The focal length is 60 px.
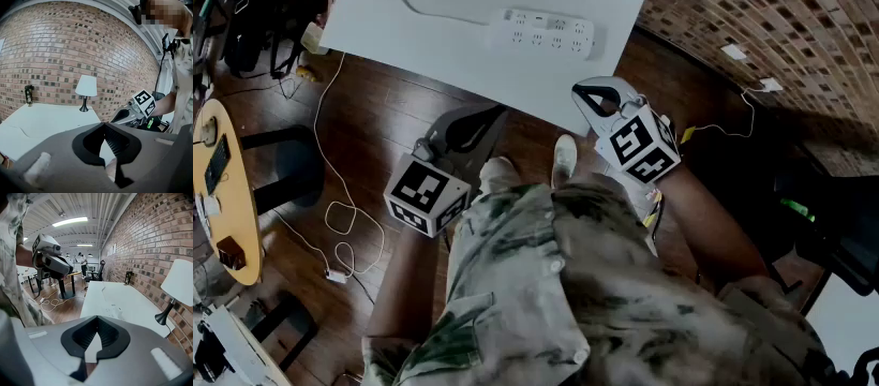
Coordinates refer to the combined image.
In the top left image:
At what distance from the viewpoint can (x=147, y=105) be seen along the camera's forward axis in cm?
13.6

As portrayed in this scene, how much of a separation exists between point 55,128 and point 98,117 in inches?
24.68

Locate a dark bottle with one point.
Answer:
(29, 94)

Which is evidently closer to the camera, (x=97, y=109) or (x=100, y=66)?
(x=100, y=66)

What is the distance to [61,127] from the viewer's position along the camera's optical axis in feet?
1.059

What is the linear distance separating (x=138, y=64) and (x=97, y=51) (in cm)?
83.6

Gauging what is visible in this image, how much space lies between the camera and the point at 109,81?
2.395 feet

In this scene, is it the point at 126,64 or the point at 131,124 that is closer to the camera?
the point at 131,124

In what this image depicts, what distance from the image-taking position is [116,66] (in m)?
0.704

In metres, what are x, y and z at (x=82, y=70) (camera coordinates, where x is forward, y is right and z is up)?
(0.589, -0.163, 0.281)

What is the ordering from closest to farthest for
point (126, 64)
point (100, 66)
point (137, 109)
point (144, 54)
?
point (137, 109) < point (100, 66) < point (126, 64) < point (144, 54)

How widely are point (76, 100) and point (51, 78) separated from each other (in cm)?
36.8

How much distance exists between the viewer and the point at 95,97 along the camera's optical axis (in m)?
0.728

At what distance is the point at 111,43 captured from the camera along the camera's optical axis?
58.1 cm

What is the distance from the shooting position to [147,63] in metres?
0.932

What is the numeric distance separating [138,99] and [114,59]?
0.719m

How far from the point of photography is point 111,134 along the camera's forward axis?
84 millimetres

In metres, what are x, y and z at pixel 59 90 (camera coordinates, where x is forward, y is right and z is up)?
(0.569, -0.403, 0.061)
